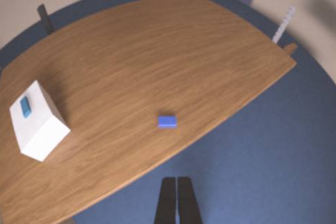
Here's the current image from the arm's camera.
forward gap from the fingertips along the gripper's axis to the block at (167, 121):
10 in
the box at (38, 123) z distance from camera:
10 in
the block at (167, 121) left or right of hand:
left
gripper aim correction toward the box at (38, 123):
12 in left, 1 in up
